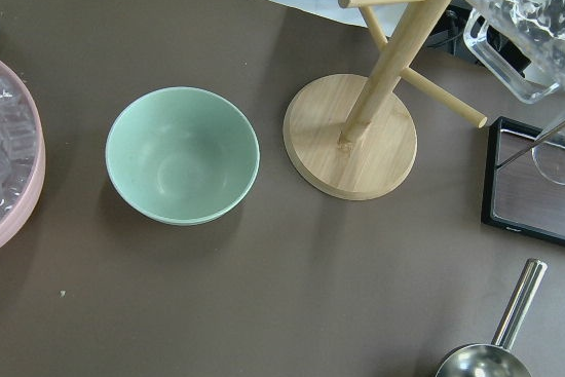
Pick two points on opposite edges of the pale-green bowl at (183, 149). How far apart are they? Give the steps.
True size: about 13.3 cm
Edges: (106, 156), (259, 156)
Size in pixels = 259 - 106 = 153 px
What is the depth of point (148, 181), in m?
0.454
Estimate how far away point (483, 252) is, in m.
0.512
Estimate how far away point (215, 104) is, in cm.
45.2
